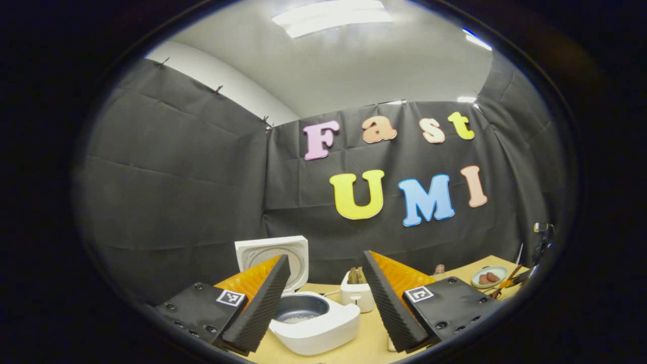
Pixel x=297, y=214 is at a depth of 111.0 cm.
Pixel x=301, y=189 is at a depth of 116.6 cm.
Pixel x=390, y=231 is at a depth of 88.2 cm.
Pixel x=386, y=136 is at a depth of 106.3 cm.
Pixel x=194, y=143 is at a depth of 71.4 cm.
